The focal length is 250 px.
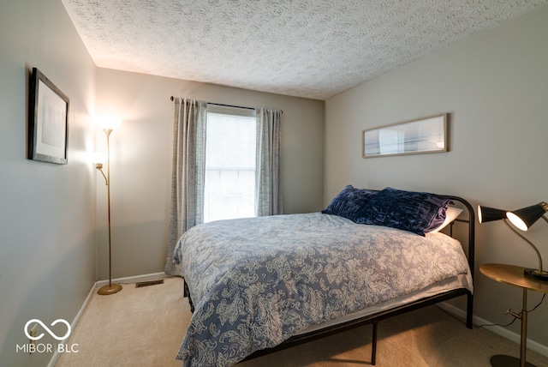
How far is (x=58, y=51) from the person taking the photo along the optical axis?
1.75 m

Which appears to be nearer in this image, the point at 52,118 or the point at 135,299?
the point at 52,118

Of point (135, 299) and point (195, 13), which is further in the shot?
point (135, 299)

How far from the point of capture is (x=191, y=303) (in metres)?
2.00

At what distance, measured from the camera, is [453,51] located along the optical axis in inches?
94.0

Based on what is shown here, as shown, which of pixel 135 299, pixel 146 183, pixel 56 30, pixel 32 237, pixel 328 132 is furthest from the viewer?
pixel 328 132

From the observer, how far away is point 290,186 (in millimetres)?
3936

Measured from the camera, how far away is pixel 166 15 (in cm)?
193

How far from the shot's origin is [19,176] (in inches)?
49.6

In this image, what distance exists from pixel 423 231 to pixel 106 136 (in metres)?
3.46

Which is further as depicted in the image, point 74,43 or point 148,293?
point 148,293

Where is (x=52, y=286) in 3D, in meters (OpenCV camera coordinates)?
(-1.48, 0.69, 1.65)

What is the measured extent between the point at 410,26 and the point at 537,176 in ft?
5.00

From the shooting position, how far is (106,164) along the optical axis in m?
2.91

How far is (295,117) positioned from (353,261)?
2815mm

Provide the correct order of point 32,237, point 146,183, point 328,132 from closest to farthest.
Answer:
point 32,237
point 146,183
point 328,132

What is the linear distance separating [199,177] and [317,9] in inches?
90.3

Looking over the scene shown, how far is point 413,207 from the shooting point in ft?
7.18

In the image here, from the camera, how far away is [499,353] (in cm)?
182

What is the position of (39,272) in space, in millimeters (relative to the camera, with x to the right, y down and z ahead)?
(-1394, 528, 1469)

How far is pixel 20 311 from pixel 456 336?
2.95 m

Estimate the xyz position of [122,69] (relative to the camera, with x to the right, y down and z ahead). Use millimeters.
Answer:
(-1822, -1360, 2957)

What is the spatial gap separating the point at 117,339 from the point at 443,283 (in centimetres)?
260
